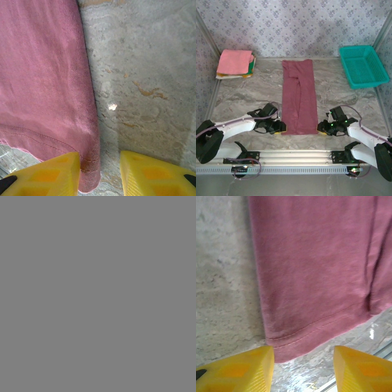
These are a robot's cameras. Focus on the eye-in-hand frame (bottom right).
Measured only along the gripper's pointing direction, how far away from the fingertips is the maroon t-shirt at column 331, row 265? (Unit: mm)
33 mm

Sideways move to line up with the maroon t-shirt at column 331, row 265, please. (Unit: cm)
1.8 cm right

